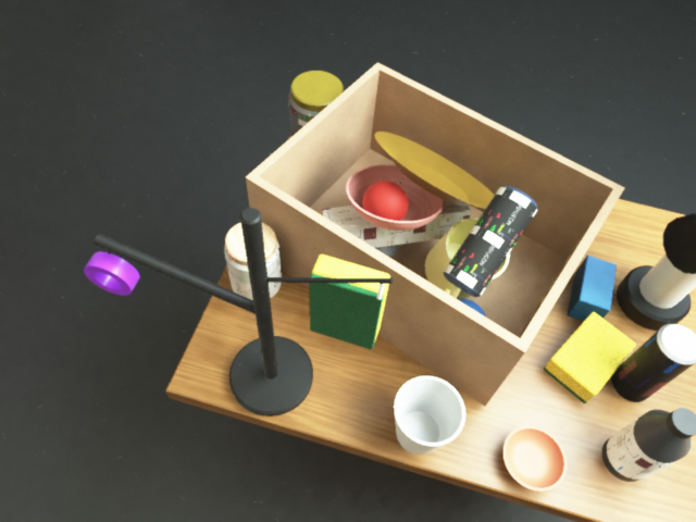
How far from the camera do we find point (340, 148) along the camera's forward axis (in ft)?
2.99

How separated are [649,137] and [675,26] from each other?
0.73 meters

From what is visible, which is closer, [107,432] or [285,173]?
[285,173]

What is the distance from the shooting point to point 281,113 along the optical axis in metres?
1.96

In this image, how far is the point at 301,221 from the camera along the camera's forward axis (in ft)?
2.39

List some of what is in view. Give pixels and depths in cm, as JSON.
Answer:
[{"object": "plate", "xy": [434, 172], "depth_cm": 83.1}, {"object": "bowl", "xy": [534, 458], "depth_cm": 72.8}, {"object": "bottle", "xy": [649, 444], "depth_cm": 64.3}, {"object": "cup", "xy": [427, 414], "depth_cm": 75.2}]

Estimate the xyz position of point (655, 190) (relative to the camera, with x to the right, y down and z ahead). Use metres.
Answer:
(0.990, -0.226, 1.865)

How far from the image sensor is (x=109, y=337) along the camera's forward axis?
1473mm

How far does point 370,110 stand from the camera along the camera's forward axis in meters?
0.93

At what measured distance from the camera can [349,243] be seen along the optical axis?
0.69 meters

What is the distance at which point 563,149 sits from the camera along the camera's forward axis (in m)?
1.95

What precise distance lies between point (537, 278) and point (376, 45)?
5.184ft

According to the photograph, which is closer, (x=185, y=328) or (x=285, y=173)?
(x=285, y=173)

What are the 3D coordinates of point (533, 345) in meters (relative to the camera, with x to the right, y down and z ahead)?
(0.263, 0.120, 0.821)

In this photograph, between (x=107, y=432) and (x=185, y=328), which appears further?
(x=185, y=328)

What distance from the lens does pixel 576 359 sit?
2.536ft

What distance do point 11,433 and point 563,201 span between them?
128.4 centimetres

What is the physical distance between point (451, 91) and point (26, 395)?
1626 millimetres
